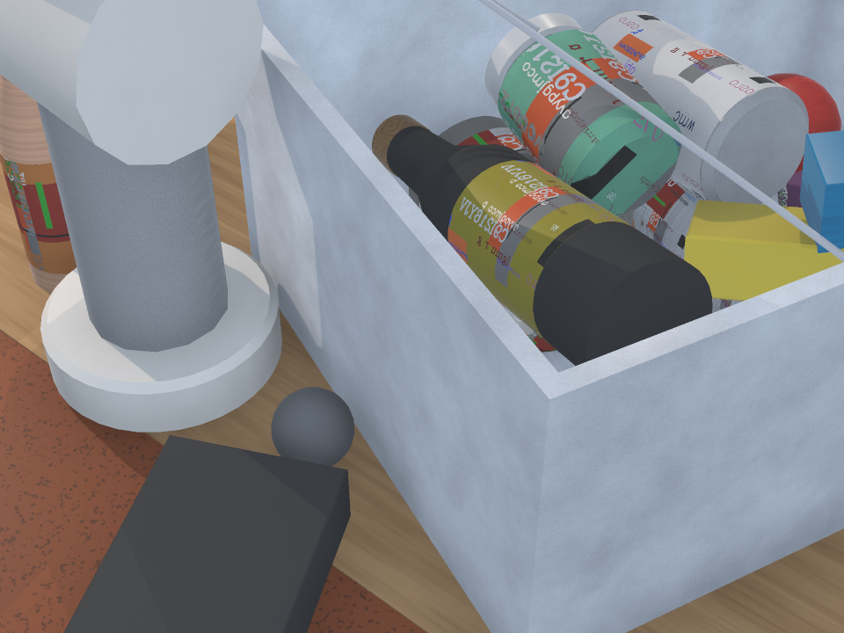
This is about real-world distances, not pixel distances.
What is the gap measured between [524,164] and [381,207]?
0.326 ft

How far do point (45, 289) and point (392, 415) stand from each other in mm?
247

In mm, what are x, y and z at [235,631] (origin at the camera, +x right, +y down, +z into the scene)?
(-75, 126, 513)

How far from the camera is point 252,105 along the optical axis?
2.049ft

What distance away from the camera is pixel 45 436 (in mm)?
638

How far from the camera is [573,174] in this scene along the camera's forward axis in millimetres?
583

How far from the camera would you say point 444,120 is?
718 mm

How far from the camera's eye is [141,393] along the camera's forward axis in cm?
61.5

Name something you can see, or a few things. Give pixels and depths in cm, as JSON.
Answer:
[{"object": "ball", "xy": [313, 426], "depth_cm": 59.4}, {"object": "can", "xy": [712, 107], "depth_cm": 61.1}]

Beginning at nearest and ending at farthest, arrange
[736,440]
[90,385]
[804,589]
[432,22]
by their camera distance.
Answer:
[736,440] < [804,589] < [90,385] < [432,22]

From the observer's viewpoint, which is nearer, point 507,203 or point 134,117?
point 134,117

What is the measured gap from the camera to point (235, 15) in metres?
0.530

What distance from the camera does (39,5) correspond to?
1.642 feet

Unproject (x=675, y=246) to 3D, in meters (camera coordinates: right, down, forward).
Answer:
(0.135, -0.037, 0.680)

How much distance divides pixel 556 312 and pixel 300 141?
5.80 inches

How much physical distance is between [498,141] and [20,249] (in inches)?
11.29

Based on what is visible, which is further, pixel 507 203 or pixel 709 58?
pixel 709 58

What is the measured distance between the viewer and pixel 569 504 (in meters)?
0.466
